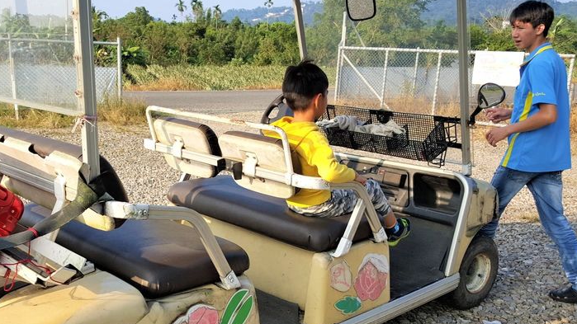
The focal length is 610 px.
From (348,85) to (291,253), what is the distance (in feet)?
5.88

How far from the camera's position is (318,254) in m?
3.22

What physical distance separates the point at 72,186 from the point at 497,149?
1084 centimetres

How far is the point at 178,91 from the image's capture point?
77.5 feet

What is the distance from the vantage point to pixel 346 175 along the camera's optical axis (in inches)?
123

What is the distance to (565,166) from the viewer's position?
438 cm

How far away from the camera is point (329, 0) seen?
190 inches

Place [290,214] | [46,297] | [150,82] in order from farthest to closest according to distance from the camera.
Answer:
1. [150,82]
2. [290,214]
3. [46,297]

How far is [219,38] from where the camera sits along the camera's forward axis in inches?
1409

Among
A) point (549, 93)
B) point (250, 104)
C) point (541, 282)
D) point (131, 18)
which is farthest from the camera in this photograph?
point (131, 18)

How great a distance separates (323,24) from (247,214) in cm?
203

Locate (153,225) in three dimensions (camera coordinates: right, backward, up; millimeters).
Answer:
(-688, -3042, -323)

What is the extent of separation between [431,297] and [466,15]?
1.86m

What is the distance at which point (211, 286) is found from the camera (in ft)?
8.57

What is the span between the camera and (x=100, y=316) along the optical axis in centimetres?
216

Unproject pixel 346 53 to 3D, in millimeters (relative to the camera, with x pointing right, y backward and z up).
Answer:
(436, -4712, 830)

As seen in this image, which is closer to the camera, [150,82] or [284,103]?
[284,103]

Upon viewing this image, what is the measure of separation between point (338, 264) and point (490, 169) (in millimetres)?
7204

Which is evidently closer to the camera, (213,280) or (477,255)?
(213,280)

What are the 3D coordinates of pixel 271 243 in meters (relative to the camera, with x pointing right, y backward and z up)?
(-0.10, -3.50, -0.47)

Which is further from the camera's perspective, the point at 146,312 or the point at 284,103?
the point at 284,103

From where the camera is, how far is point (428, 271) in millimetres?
4145

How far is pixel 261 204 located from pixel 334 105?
1.45 meters
